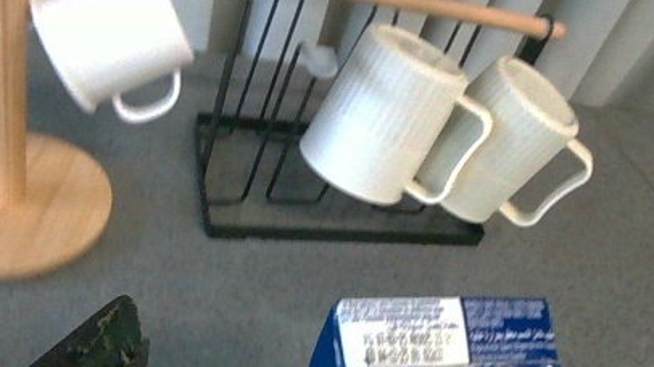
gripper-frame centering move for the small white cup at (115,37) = Left: 0.128 m, then down: 0.039 m.
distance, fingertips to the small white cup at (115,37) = 0.285 m.
